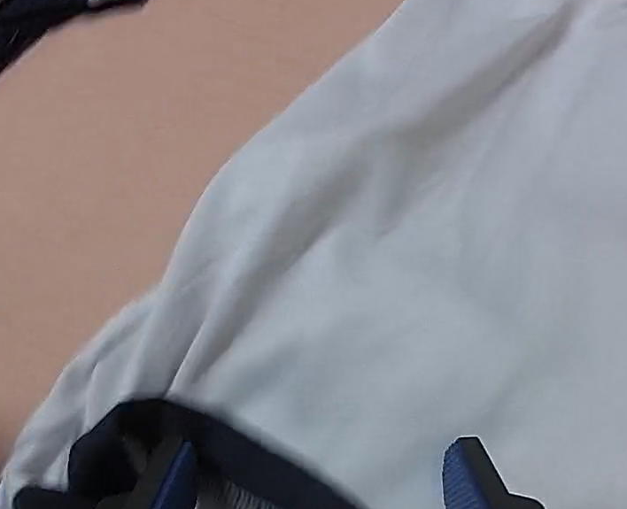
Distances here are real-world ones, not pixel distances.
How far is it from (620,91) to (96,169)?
0.196 metres

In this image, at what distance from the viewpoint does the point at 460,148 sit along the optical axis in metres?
0.155

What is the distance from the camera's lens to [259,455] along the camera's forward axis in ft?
0.369

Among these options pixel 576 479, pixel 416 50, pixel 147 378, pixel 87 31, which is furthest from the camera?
pixel 87 31

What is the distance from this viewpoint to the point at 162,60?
232mm

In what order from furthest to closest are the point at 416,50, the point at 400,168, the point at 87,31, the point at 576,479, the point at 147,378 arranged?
1. the point at 87,31
2. the point at 416,50
3. the point at 400,168
4. the point at 147,378
5. the point at 576,479

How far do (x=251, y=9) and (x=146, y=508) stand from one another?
22.5cm

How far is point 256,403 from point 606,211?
10.8cm

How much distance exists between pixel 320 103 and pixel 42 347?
120 millimetres

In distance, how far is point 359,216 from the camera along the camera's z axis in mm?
143

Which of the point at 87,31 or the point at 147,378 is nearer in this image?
the point at 147,378

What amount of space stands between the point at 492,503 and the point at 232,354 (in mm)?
70

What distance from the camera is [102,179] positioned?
0.647 feet

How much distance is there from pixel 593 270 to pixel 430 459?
6.5cm

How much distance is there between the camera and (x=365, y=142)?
14.7 cm

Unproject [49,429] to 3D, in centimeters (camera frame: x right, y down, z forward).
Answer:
(-6.5, 4.2, 11.7)

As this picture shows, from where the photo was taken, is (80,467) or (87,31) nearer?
(80,467)

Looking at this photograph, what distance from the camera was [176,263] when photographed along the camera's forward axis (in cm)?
13.8

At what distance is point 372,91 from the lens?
166mm

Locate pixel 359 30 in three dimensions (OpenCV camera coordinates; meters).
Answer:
(0.019, -0.094, 0.214)

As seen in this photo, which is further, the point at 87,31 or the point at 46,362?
the point at 87,31

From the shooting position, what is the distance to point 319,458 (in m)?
0.113

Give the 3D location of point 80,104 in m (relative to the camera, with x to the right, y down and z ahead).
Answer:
(-0.107, -0.071, 0.229)
